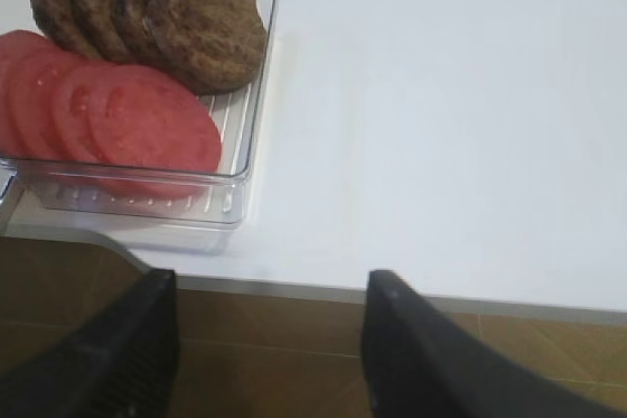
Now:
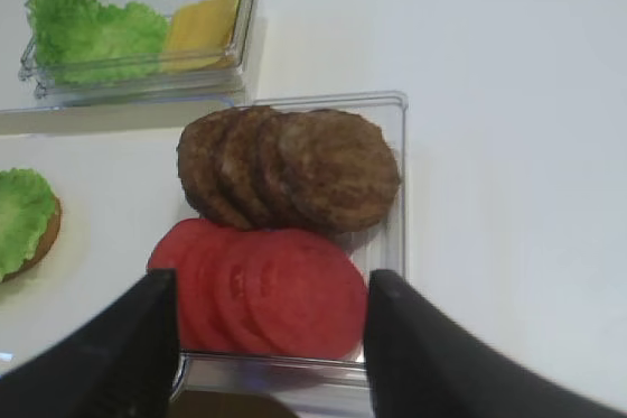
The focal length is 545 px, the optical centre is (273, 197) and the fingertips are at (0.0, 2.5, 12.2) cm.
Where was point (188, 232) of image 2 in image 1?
[29, 43]
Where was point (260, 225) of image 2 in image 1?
[114, 61]
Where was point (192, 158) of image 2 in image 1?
out of view
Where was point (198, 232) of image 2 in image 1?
[41, 47]
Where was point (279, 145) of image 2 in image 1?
out of view
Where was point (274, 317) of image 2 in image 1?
[117, 140]
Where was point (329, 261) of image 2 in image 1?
[186, 107]
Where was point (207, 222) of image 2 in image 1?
[54, 44]
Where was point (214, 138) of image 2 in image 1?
out of view
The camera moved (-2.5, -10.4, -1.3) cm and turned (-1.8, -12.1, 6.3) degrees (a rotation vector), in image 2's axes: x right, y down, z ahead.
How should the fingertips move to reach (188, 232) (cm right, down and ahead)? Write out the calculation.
Same point in image 1: (29, 43)
Lens distortion: small
With the camera's turn undone = (29, 43) rotated by (1.8, 12.1, -6.3) degrees = (140, 56)
Parallax in y = 56 - 232 = -176 px
Pixels from centre = 56 - 197 = -141 px
Depth = (focal length * move down - pixels from centre * move ahead) / parallax = (545 * (-10.4) - (-141) * (-1.3)) / (-176) = (-5668 - 183.3) / (-176) = -5851.3 / (-176) = 33.2 cm
Right of the camera = (x - centre x) * depth / focal length = (188 - 273) * 33.2 / 545 = -5.2 cm
Down from the camera = (y - centre y) * depth / focal length = (232 - 197) * 33.2 / 545 = 2.1 cm
From the fingertips = (right, down, depth) - fingertips = (-5.2, 2.1, 33.2) - (0.0, 2.5, 12.2) = (-5.2, -0.4, 21.0) cm
Is that point where the fingertips would close? no
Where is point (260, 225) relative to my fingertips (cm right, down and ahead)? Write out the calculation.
Same point in image 1: (114, 61)
Lens distortion: small
With the camera's turn undone = (114, 61) rotated by (1.8, 12.1, -6.3) degrees = (218, 60)
Parallax in y = 60 - 225 = -165 px
Pixels from centre = 60 - 197 = -137 px
Depth = (focal length * move down - pixels from centre * move ahead) / parallax = (545 * (-10.4) - (-137) * (-1.3)) / (-165) = (-5668 - 178.1) / (-165) = -5846.1 / (-165) = 35.4 cm
Right of the camera = (x - centre x) * depth / focal length = (260 - 273) * 35.4 / 545 = -0.8 cm
Down from the camera = (y - centre y) * depth / focal length = (225 - 197) * 35.4 / 545 = 1.8 cm
From the fingertips = (right, down, depth) - fingertips = (-0.8, 1.8, 35.4) - (0.0, 2.5, 12.2) = (-0.8, -0.7, 23.2) cm
Is that point where the fingertips would close? no
